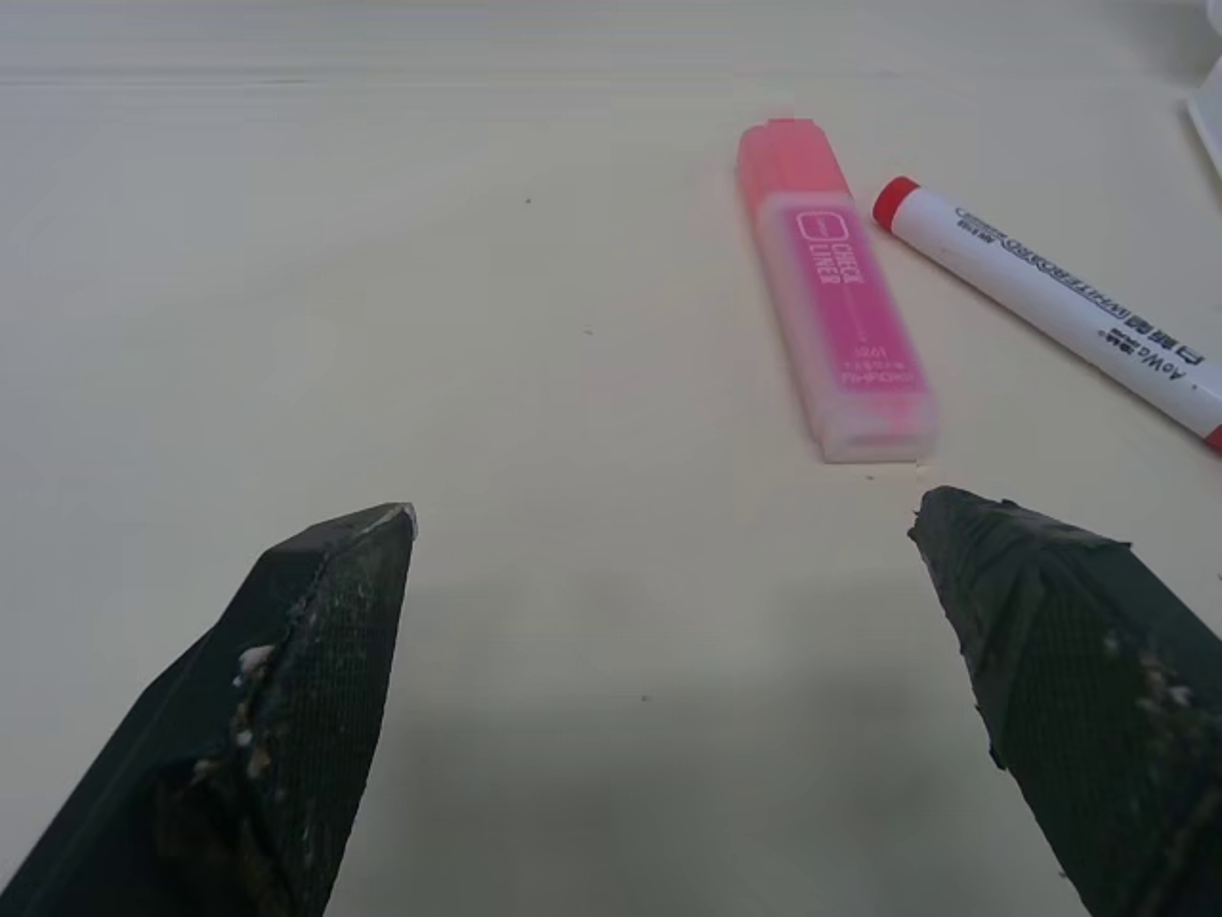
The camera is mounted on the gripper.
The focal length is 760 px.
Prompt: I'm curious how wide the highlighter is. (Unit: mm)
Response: 24 millimetres

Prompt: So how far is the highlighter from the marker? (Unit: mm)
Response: 55 millimetres

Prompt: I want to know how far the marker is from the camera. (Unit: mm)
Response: 171 millimetres

